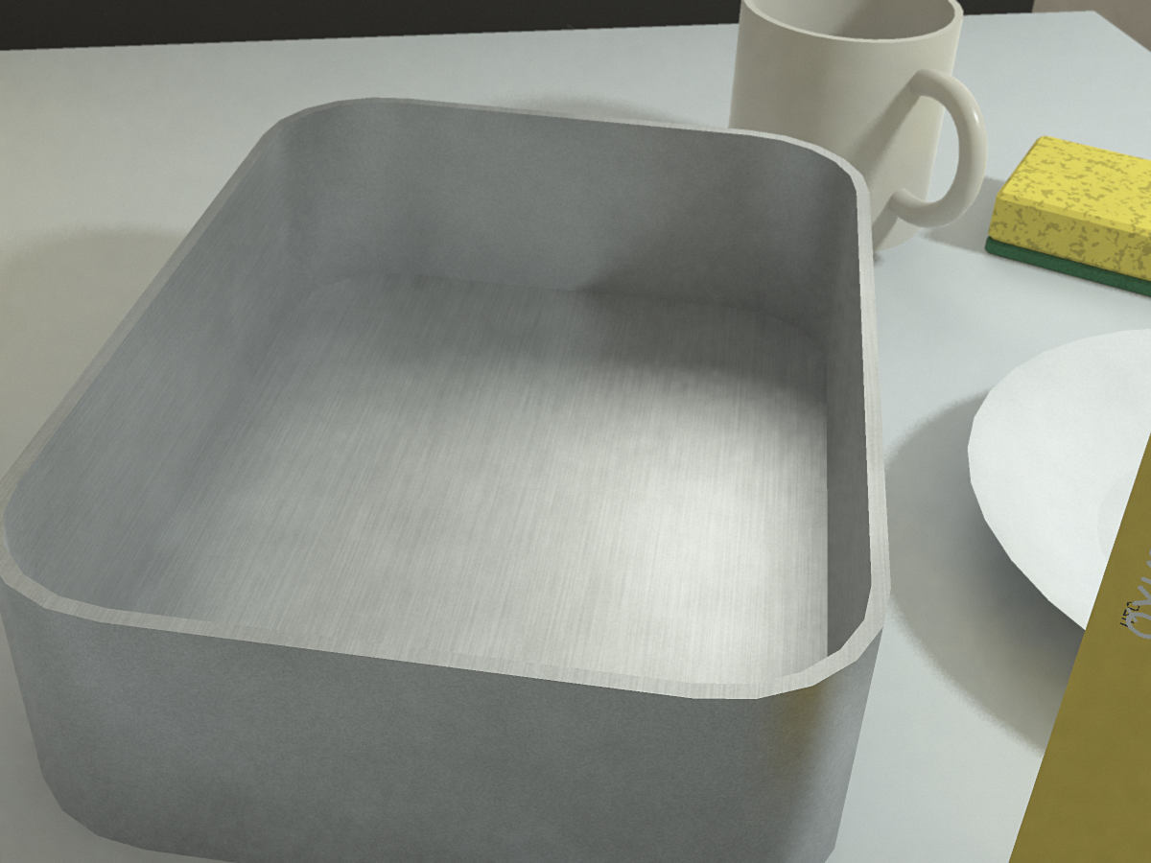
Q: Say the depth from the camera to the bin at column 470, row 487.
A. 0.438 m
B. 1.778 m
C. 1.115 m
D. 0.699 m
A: A
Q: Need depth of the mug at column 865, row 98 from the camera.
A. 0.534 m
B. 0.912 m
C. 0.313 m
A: A
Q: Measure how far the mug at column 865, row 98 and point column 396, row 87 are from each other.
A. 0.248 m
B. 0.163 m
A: A
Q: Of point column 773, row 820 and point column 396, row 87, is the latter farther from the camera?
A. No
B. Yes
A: B
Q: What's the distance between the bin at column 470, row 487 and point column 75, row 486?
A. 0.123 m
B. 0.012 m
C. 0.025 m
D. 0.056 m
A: A
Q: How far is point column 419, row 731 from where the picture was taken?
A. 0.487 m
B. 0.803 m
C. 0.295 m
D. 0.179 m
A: C
